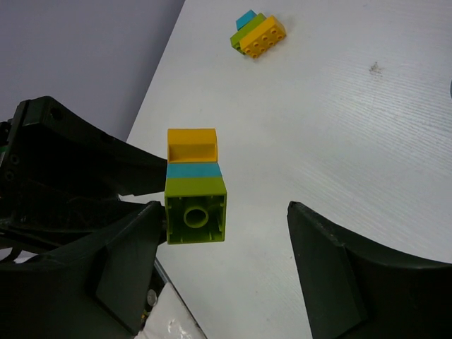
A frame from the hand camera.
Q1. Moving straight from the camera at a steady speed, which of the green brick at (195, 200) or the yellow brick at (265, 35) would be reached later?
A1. the yellow brick

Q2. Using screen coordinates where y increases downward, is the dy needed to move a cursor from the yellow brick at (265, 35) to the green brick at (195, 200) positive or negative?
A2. positive

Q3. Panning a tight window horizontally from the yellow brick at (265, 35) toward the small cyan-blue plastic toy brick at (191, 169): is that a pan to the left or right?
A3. left

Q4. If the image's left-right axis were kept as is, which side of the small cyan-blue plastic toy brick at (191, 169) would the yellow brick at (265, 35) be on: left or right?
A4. right

